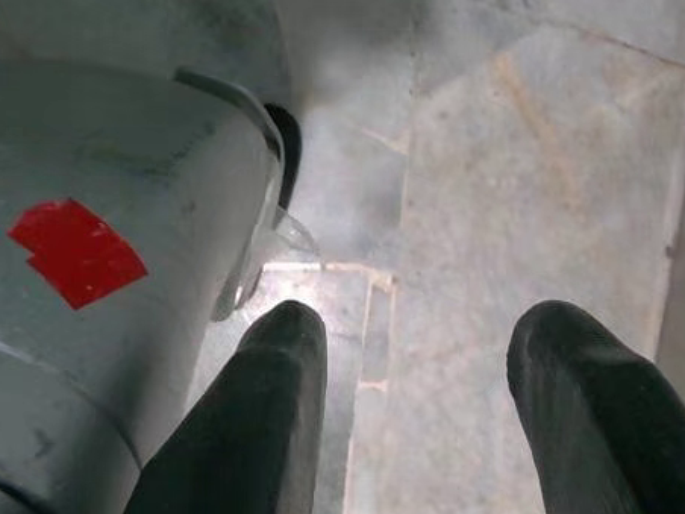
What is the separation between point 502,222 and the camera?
2.009ft

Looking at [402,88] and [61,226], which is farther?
[402,88]

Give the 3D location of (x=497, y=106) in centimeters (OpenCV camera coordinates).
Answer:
(14.9, -14.2, 59.3)

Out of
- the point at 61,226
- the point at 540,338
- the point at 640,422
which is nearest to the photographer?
the point at 640,422

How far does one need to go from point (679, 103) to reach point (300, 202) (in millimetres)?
380

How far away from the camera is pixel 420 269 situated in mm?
620

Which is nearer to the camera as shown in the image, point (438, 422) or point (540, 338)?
point (540, 338)

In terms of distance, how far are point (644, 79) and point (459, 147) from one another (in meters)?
0.189

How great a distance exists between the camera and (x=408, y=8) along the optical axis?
0.574 meters

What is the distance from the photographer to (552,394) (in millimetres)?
81

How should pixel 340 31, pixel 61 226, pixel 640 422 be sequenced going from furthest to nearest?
pixel 340 31 → pixel 61 226 → pixel 640 422

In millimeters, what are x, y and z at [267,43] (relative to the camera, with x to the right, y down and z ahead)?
(-67, -191, 569)

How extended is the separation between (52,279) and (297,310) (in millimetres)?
41

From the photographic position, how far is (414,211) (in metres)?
0.606

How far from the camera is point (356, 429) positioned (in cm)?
64.5

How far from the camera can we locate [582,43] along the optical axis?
0.583 metres

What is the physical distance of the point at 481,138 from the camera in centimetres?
59.7

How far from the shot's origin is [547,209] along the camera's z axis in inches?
24.10

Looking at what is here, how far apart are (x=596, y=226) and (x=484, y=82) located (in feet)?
0.601

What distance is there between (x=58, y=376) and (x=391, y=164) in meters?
0.522

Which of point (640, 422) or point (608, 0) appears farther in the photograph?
point (608, 0)

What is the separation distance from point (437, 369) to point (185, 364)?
1.781ft

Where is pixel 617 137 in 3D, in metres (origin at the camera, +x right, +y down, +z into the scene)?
(0.269, -0.116, 0.602)
